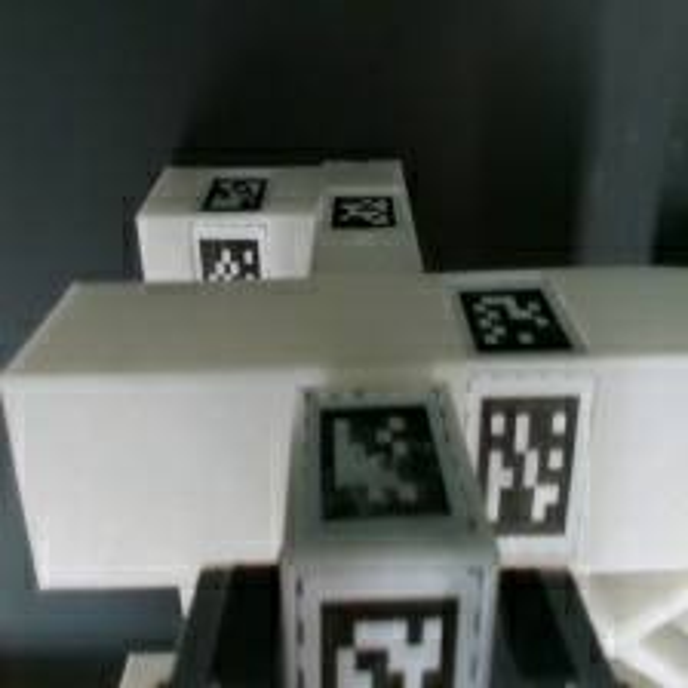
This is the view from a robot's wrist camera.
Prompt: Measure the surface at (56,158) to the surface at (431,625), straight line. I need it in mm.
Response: Approx. 183mm

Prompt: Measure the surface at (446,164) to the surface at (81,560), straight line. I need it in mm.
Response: Approx. 143mm

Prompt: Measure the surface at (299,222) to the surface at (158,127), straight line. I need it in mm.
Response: Approx. 64mm

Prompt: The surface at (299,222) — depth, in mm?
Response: Approx. 161mm

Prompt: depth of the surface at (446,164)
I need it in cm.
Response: Approx. 19.0cm

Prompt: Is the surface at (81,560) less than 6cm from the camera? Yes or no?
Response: No

